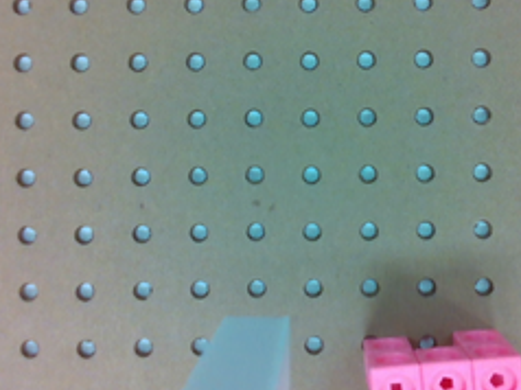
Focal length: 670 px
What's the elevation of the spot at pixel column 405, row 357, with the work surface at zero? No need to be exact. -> approximately 3 cm
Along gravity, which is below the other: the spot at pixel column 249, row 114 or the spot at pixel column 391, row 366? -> the spot at pixel column 249, row 114
